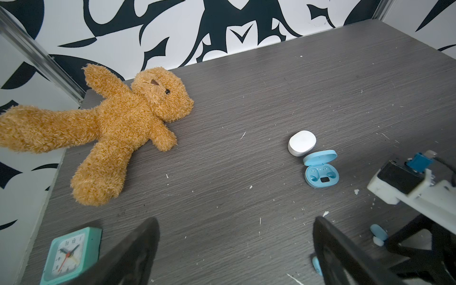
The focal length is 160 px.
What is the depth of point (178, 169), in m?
0.35
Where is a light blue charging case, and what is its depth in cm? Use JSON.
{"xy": [320, 172], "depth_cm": 30.2}
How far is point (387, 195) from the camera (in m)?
0.19
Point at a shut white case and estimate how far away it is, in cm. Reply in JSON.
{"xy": [301, 143], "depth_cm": 32.9}
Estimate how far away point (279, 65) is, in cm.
52.6
